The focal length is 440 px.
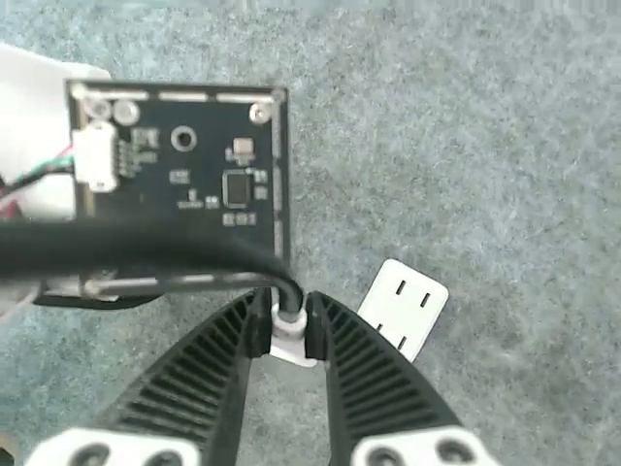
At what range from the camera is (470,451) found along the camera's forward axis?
0.07 m

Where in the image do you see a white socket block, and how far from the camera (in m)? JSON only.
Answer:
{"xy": [402, 305], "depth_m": 0.195}

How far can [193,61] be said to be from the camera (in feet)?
0.75

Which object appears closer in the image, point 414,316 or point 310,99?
point 414,316

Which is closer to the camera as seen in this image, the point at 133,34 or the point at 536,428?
the point at 536,428

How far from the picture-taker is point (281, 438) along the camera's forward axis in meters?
0.21

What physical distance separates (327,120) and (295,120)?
0.02m

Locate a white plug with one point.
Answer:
(289, 342)

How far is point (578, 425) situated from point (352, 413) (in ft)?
0.57

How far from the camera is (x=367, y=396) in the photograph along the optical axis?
0.297 ft

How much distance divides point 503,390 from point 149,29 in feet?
0.83

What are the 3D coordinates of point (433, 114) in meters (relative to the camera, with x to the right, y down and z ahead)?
(0.058, -0.061, 0.224)

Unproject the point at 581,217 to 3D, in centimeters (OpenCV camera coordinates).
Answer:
(12.9, -0.8, 21.8)

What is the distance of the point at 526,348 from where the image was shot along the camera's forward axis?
0.690 ft

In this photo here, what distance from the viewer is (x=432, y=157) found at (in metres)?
0.22

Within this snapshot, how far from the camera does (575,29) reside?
9.01 inches

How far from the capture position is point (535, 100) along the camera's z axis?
0.22 m

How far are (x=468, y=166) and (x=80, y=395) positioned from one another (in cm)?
21.9
